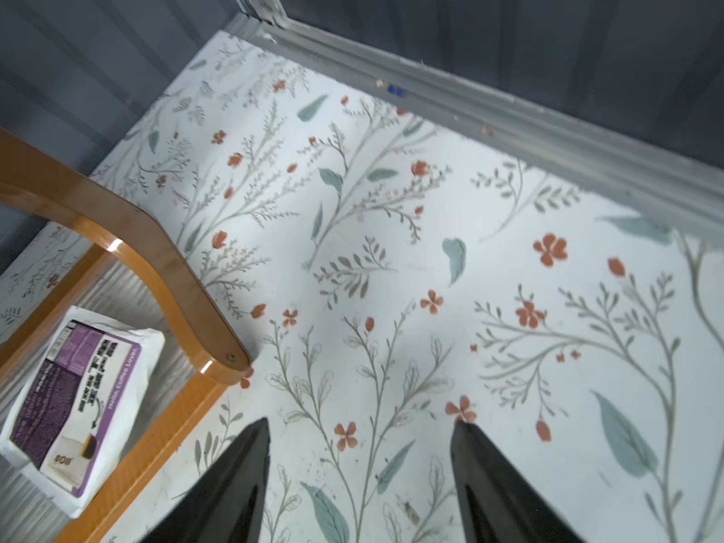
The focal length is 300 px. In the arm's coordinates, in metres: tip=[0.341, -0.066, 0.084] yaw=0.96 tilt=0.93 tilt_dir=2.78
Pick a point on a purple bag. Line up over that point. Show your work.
Purple bag: pixel (79, 404)
Spot straight below the gripper: (410, 431)
Error right in the picture ~ -0.206 m
Error up in the picture ~ 0.011 m
Picture right, in the arm's axes = (cos(yaw), sin(yaw)) = (cos(0.96), sin(0.96)) = (0.574, 0.819)
Picture up, in the arm's axes = (-sin(yaw), cos(yaw)) = (-0.819, 0.574)
Move = error right * picture right + error up * picture up = -0.206 * (0.574, 0.819) + 0.011 * (-0.819, 0.574) = (-0.127, -0.162) m
Target = tip + move = (0.341, -0.066) + (-0.127, -0.162) = (0.214, -0.228) m
Distance to move = sqrt((-0.127)**2 + (-0.162)**2) = 0.206 m
Already lined up (within 0.02 m)? 0.206 >= 0.02, so no
